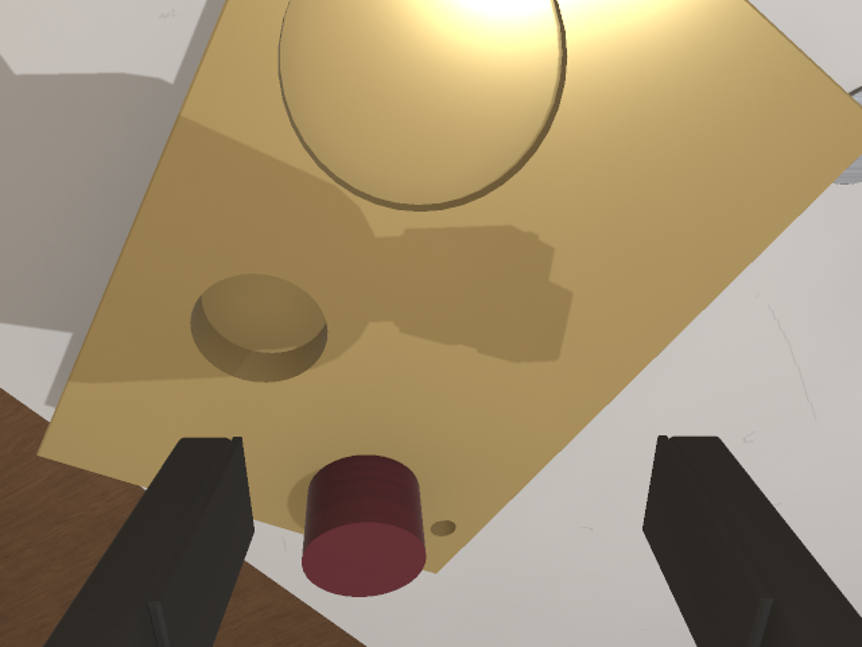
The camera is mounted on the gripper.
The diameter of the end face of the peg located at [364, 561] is 3cm.
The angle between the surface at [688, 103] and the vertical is 90°.
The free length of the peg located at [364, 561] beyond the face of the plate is 2cm.
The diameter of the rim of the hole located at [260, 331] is 3cm.
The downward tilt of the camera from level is 55°.
